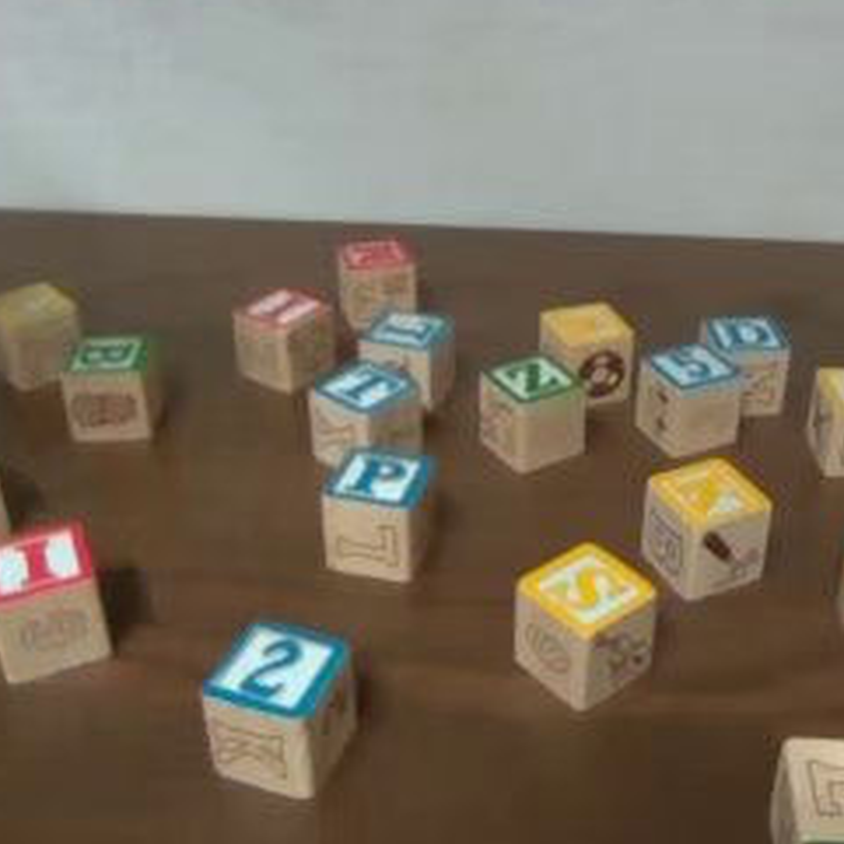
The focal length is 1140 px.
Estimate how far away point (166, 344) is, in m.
0.499
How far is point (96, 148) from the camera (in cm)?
60.3
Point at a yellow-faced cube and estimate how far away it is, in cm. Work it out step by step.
Location: (583, 600)
Endpoints: (521, 666), (647, 582)
Apparent span = √((647 - 521)² + (666 - 582)²) = 151 px
True span ≈ 4.4 cm
Distance = focal length × true span / apparent span = 1140 × 4.4 / 151 = 33.2 cm
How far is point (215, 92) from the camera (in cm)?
58.4
